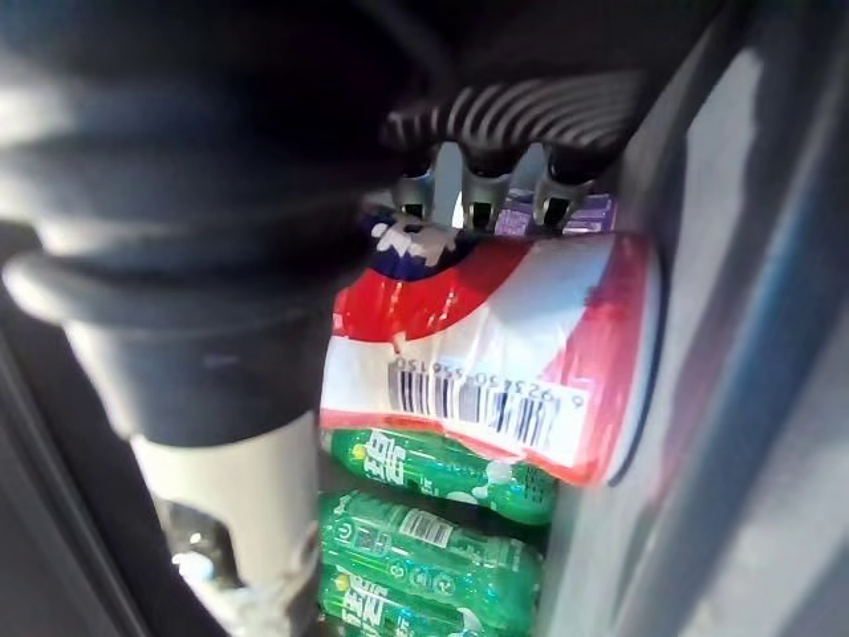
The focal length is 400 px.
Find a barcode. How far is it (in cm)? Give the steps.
Pixel: (419, 524)
Edges: (404, 519), (449, 535)
Apparent span = √((449 − 404)² + (535 − 519)²) = 48 px
True span ≈ 3.2 cm
Distance = focal length × true span ÷ apparent span = 400 × 3.2 ÷ 48 = 26.7 cm
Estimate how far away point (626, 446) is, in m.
0.081
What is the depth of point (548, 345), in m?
0.085
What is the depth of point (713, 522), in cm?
5.5
